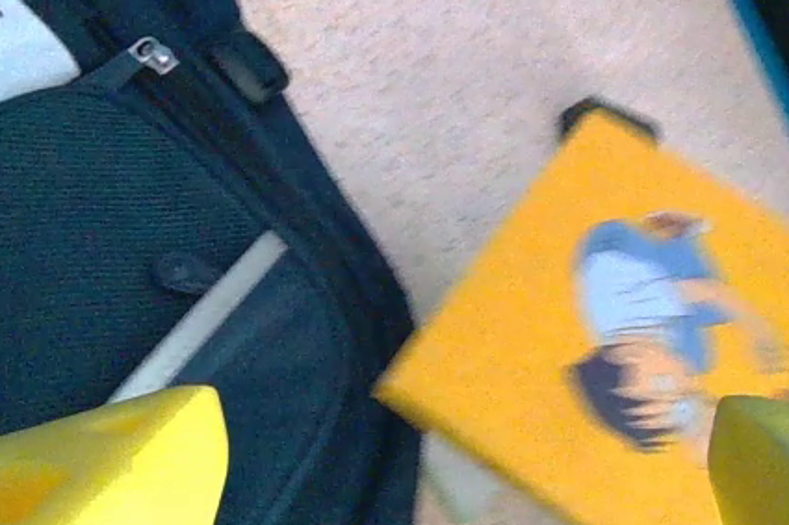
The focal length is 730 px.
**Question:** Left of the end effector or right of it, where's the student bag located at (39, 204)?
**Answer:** Left!

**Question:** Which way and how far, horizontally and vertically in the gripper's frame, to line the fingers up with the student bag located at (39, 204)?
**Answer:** Left by 137 millimeters; down by 43 millimeters.

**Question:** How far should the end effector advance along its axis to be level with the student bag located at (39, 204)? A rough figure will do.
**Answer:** Roughly 129 millimeters.

